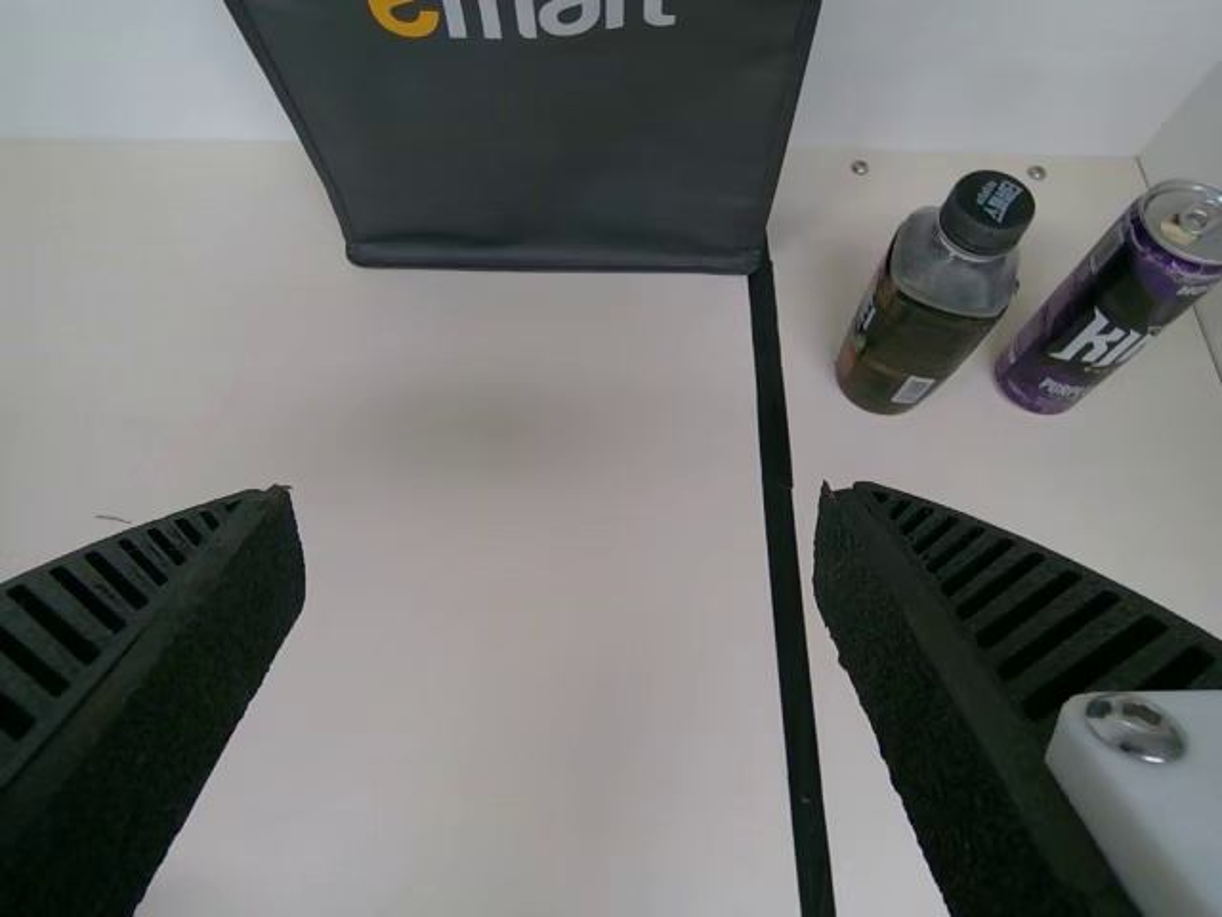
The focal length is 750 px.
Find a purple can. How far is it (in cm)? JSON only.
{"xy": [1114, 308], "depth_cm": 39.9}
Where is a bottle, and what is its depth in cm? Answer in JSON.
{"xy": [930, 295], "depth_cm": 38.7}
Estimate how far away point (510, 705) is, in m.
0.415
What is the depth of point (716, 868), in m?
0.382
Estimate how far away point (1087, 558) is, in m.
0.455
